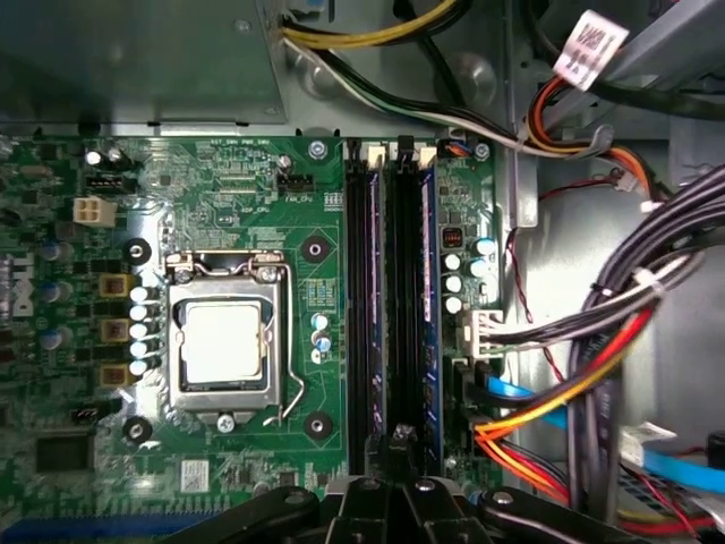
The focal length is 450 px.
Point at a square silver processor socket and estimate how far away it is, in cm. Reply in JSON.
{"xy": [222, 329], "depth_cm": 18.4}
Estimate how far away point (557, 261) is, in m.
0.217
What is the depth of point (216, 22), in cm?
12.7
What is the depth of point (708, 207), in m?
0.138
